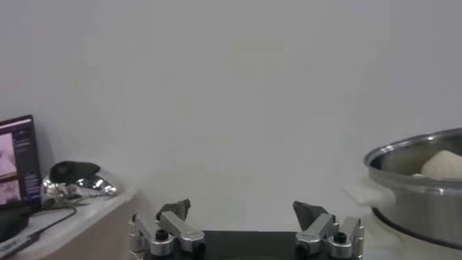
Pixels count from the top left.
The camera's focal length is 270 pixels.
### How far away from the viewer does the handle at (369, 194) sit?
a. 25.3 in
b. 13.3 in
b

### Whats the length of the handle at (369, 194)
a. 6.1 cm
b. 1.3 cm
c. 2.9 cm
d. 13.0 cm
a

